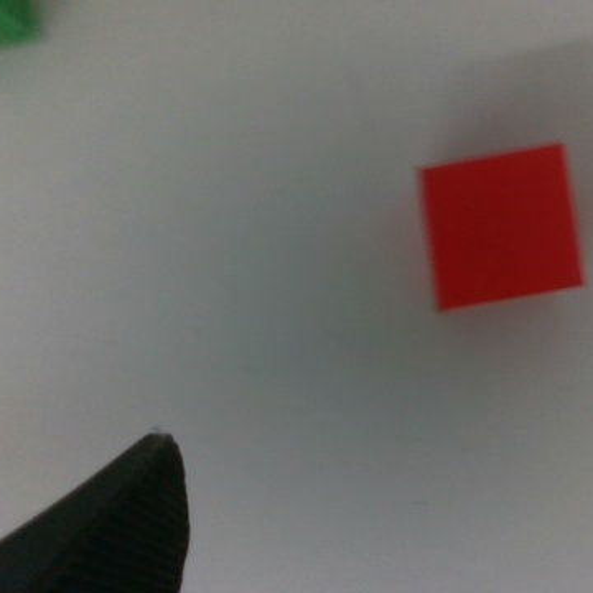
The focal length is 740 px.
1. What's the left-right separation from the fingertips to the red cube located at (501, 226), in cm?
Roughly 3.7 centimeters right for the red cube located at (501, 226).
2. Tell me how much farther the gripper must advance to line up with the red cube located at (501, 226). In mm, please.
I'd say 136 millimeters.
